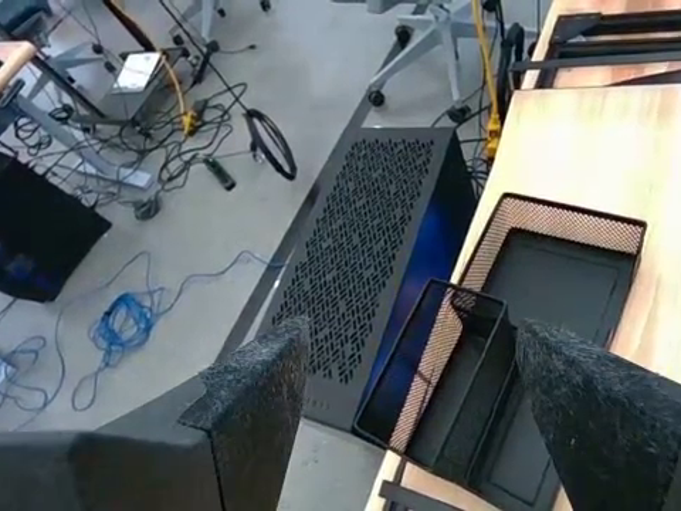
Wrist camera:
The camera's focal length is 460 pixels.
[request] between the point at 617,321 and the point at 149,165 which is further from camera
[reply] point at 149,165
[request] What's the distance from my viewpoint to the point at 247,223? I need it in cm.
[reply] 184
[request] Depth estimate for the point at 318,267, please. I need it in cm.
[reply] 85
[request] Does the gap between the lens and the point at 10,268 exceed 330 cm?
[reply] Nope
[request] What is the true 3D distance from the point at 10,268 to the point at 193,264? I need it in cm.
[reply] 79
